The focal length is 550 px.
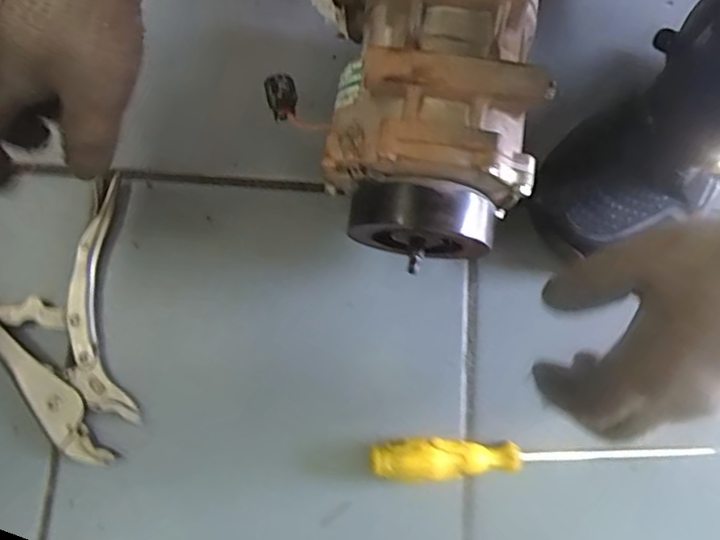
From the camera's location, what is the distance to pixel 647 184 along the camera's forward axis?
0.408m

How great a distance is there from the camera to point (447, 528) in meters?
0.396

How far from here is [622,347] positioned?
29.8cm

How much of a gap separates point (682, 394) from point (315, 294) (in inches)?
10.04

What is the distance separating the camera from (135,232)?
1.396ft

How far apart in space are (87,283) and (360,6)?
0.292 metres

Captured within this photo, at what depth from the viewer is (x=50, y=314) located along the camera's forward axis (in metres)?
0.392

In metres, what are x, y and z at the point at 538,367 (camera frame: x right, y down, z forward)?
(0.108, 0.059, 0.341)

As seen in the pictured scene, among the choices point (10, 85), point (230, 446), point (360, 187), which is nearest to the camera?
point (10, 85)

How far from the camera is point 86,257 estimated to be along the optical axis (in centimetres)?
40.9

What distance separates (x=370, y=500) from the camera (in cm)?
39.3

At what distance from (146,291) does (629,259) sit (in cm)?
32.8

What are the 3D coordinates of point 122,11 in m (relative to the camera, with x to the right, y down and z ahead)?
(-0.121, -0.131, 0.271)

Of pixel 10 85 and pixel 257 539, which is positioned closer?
pixel 10 85

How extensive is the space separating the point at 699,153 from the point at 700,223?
0.150m

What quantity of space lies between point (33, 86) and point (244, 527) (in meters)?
0.316

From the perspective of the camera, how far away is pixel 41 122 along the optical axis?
1.133 ft

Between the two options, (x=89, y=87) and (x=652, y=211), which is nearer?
(x=89, y=87)

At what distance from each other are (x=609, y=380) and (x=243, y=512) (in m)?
0.264

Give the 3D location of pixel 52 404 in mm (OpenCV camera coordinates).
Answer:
(-222, 97, 381)

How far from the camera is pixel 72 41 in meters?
0.263

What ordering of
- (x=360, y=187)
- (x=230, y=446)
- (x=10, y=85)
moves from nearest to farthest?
(x=10, y=85) < (x=360, y=187) < (x=230, y=446)
